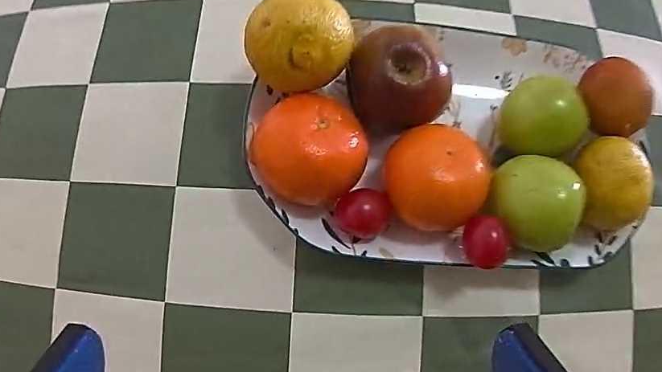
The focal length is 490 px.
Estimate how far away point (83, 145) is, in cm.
32.2
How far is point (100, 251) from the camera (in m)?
0.302
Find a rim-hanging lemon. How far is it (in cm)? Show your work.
Position in the image: (299, 38)
Edge pixels: (252, 69), (345, 8)
Size in pixels = √((345 − 252)² + (69 − 8)²) = 111 px
Physical size ≈ 6.1 cm
Depth = focal length × physical size ÷ size in pixels = 490 × 6.1 ÷ 111 = 26.9 cm
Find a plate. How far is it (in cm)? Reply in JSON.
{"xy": [452, 255], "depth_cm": 26.8}
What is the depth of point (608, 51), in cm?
32.8
